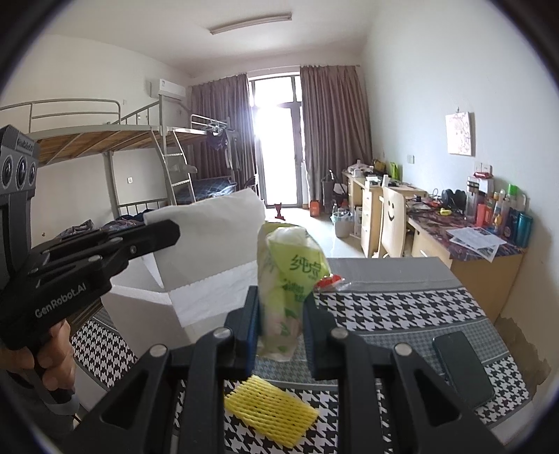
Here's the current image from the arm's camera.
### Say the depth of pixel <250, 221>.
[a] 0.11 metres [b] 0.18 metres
b

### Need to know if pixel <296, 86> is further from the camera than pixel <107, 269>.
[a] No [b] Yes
b

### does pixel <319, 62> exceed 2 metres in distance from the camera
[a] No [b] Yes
b

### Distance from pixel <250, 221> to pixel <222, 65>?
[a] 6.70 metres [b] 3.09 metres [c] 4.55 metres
c

